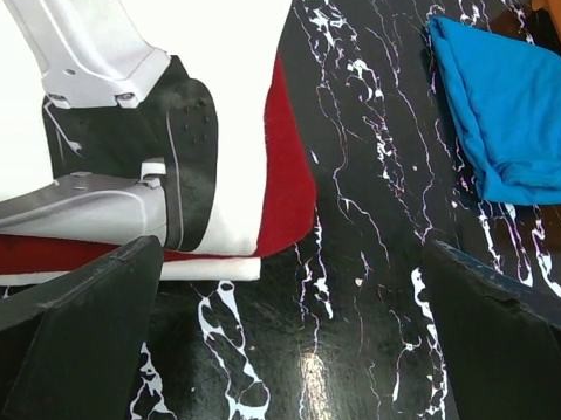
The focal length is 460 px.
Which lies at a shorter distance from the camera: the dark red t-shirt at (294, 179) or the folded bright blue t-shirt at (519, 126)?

dark red t-shirt

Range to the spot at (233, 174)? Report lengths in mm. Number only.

181

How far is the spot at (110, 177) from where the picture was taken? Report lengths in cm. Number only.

15.6

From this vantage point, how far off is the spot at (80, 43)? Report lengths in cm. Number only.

17.0

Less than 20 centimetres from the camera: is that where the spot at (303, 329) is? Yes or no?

no

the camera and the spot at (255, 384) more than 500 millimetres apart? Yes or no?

no

